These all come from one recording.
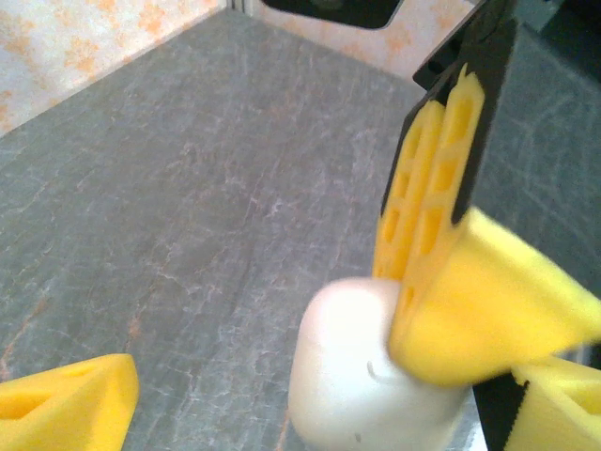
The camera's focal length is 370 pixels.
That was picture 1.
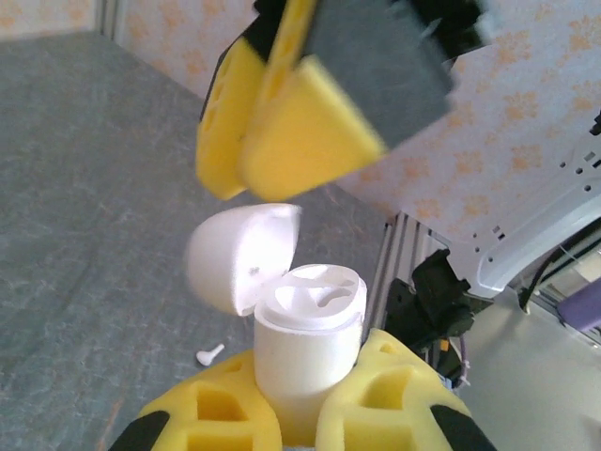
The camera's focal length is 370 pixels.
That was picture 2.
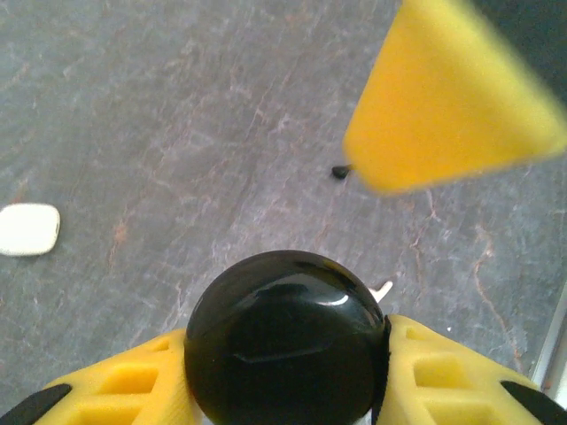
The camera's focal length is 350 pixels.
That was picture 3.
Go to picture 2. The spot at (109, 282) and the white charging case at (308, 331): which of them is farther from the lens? spot at (109, 282)
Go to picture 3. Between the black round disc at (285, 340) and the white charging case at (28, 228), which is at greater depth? white charging case
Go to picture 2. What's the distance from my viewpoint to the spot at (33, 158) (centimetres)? 45.8
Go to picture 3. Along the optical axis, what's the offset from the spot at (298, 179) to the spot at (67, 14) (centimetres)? 5.9
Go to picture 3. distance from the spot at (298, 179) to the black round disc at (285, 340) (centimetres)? 29.4
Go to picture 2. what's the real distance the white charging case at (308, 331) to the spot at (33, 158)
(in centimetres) 52.4
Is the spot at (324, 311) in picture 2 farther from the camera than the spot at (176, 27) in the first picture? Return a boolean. False
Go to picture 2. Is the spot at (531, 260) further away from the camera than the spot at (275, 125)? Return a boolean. True
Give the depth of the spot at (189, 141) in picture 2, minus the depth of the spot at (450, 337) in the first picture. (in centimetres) 55.0
